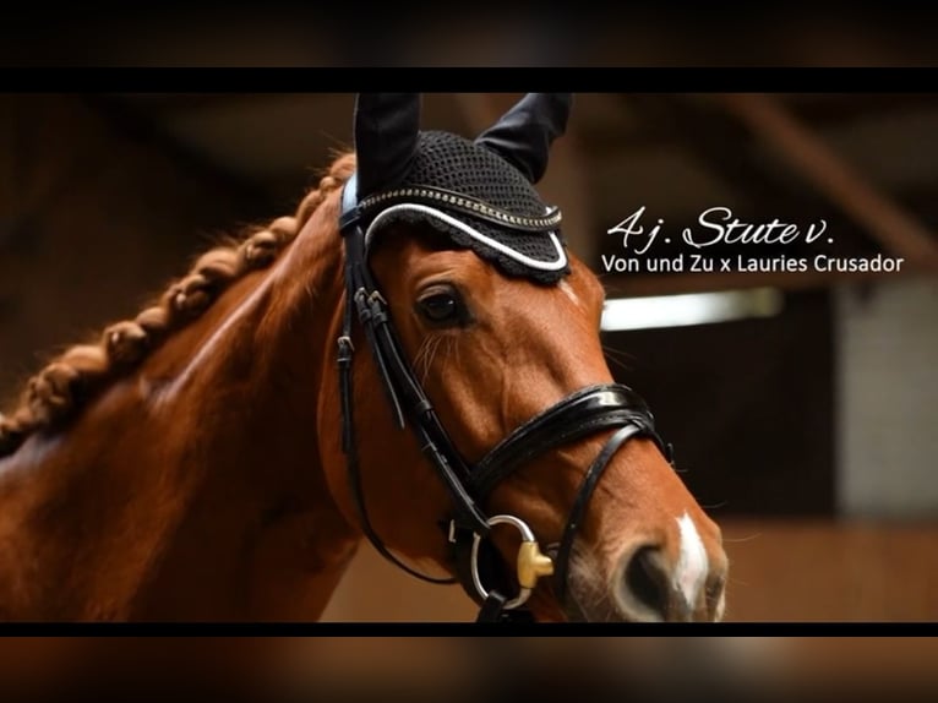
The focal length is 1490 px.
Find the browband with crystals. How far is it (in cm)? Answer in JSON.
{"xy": [462, 206], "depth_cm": 134.9}
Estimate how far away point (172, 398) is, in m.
1.461
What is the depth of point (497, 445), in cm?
131.3
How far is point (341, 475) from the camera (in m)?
1.370
